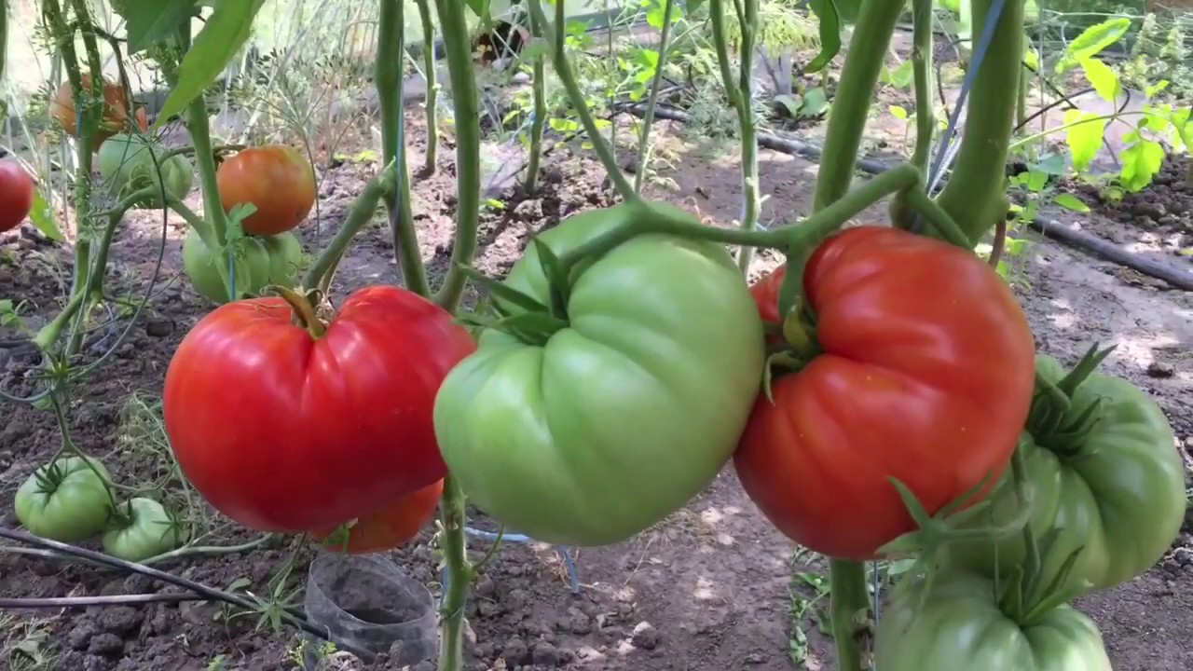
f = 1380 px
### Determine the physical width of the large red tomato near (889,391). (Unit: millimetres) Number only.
97

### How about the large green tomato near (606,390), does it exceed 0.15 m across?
No

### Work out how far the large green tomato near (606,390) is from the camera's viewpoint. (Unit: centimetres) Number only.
39.2

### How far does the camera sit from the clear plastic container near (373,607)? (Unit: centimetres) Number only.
86.6

